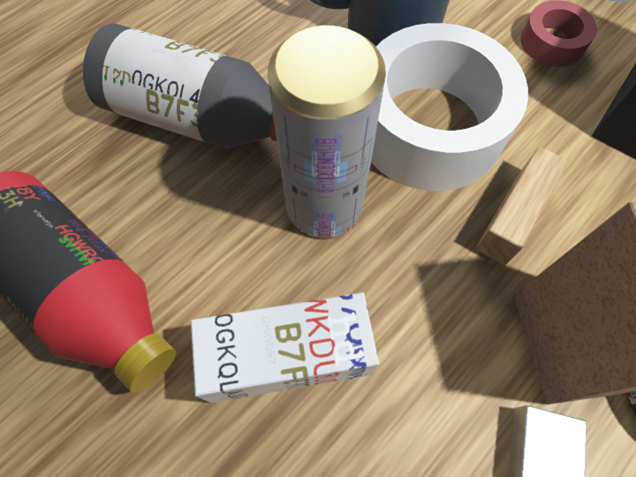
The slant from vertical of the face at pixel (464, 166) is 0°.
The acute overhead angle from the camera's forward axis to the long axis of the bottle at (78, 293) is 48°.
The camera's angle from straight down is 24°.
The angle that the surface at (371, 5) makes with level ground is 89°.
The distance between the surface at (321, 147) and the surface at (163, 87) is 14.3 centimetres.
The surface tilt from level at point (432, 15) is 89°.
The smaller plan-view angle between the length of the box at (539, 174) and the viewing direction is 35°.
